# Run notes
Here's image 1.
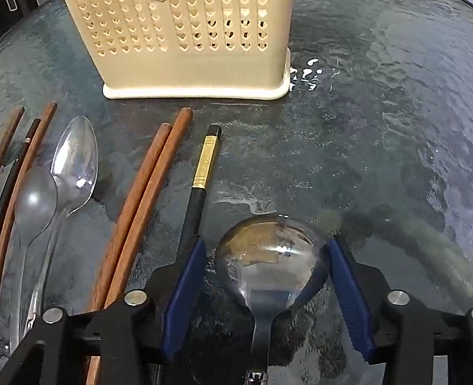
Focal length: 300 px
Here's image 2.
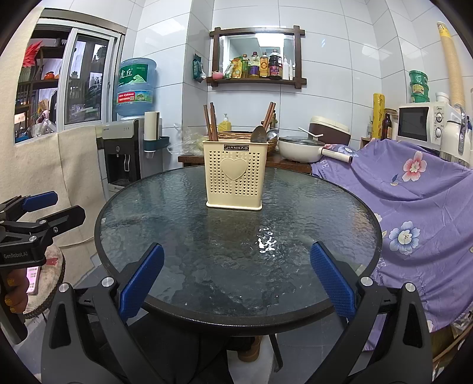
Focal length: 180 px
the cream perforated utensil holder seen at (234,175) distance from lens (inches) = 16
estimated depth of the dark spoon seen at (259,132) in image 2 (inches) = 16
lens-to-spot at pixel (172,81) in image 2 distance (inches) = 39
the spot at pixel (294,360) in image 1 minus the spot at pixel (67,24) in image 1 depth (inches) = -7
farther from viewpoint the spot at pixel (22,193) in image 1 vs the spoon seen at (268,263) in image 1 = spot at pixel (22,193) in image 1
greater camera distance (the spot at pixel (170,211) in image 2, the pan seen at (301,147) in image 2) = pan seen at (301,147) in image 2
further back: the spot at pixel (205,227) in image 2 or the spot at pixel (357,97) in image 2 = spot at pixel (357,97) in image 2
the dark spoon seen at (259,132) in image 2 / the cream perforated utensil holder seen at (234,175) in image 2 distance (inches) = 4
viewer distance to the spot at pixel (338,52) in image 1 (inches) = 8
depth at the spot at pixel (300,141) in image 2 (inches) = 37
